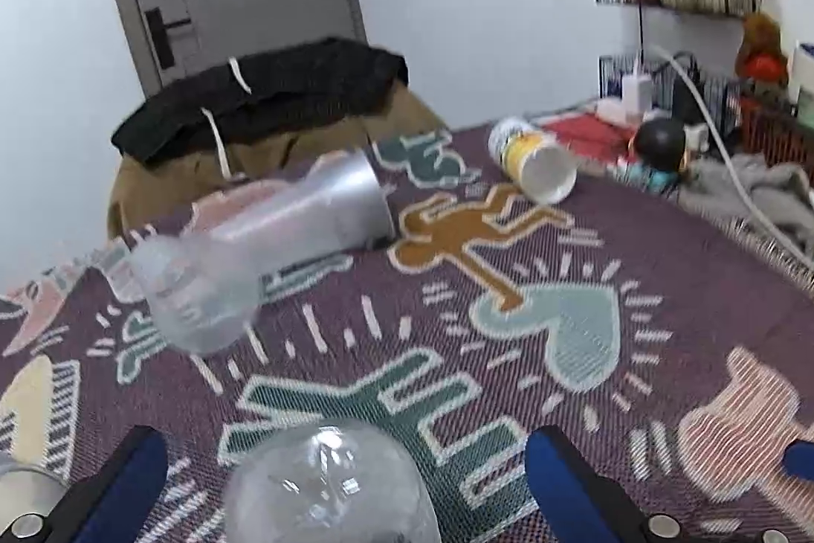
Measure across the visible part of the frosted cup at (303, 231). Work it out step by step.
Physical span ≈ 6.7 cm
Endpoints: (287, 186), (314, 259)
Span in pixels = √((314 − 287)² + (259 − 186)²) = 78 px
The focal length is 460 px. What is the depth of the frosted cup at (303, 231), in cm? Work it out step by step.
Depth = focal length × physical span ÷ span in pixels = 460 × 6.7 ÷ 78 = 39.5 cm
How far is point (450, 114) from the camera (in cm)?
139.4
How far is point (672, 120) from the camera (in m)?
0.350
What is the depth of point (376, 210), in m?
0.368
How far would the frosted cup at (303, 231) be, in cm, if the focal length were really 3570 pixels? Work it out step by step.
Depth = focal length × physical span ÷ span in pixels = 3570 × 6.7 ÷ 78 = 306.7 cm
